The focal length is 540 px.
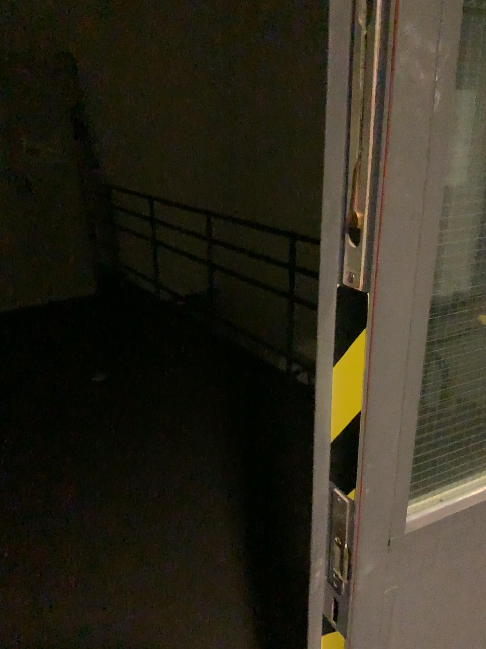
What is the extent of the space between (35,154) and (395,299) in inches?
175

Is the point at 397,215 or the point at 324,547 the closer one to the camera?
the point at 397,215

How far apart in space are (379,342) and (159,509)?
187 centimetres

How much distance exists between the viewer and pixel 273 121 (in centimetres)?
476

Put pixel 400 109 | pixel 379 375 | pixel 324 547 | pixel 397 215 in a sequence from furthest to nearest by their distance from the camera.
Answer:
1. pixel 324 547
2. pixel 379 375
3. pixel 397 215
4. pixel 400 109

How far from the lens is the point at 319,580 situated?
0.66 m

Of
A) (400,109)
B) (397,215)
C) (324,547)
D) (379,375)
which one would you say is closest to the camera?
(400,109)

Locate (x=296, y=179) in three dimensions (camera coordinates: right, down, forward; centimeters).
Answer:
(47, -119, 468)

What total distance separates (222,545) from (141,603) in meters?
0.36

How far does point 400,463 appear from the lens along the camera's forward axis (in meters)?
0.58

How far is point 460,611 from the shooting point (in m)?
0.75

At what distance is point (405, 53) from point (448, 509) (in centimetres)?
51

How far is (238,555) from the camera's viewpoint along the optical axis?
195 cm

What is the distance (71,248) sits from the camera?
4688 mm

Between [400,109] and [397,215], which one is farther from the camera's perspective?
[397,215]

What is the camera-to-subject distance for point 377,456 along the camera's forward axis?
0.56m

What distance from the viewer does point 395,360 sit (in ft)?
1.75

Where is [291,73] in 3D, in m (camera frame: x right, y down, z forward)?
(0.41, -2.01, 4.45)

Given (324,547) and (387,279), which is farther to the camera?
(324,547)

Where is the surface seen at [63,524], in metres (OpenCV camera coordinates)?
(-0.70, 0.81, 2.10)

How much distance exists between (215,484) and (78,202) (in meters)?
3.14

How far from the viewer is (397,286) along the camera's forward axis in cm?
51

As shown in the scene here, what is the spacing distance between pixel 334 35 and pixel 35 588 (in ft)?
6.34
